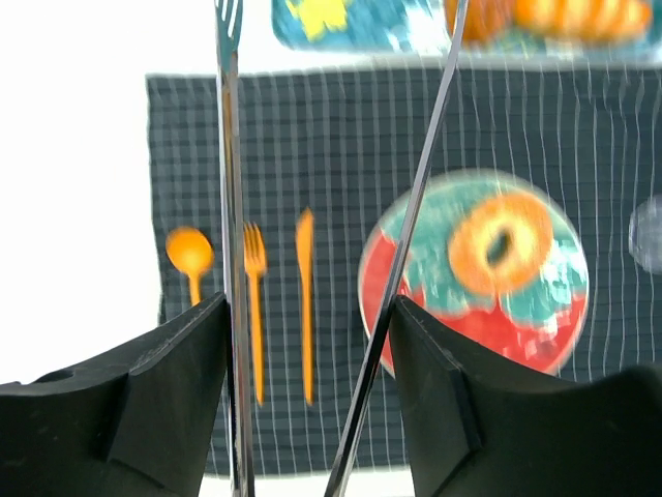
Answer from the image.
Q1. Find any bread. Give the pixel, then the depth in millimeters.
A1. (x=504, y=241), 361 millimetres

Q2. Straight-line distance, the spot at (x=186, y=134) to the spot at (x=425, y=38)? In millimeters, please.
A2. 248

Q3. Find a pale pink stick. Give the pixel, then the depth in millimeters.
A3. not visible

